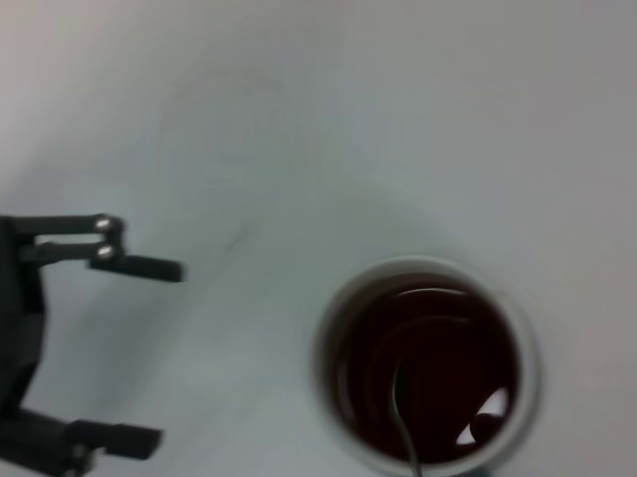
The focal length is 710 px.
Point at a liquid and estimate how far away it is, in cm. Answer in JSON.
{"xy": [427, 329], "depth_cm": 33.0}
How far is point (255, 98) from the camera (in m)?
0.381
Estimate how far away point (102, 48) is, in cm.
41.2
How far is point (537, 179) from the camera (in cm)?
33.5
